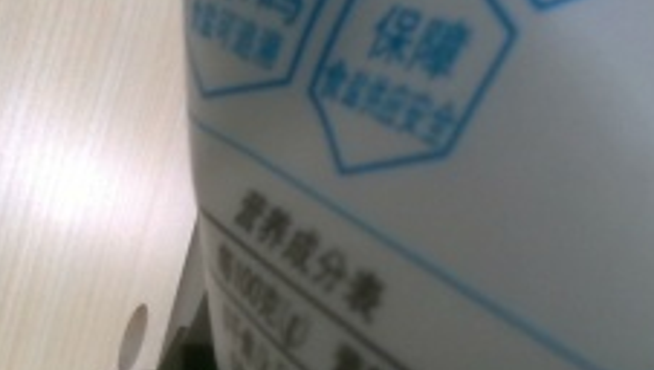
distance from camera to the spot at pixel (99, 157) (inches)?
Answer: 11.9 in
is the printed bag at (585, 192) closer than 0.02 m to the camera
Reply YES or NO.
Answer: NO
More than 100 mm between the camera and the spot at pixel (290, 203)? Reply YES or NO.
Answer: NO
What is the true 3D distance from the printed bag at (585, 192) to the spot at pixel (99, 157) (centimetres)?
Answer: 28.1 cm
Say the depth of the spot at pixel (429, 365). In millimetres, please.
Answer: 57 mm
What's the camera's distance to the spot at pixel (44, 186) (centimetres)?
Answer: 25.3 cm
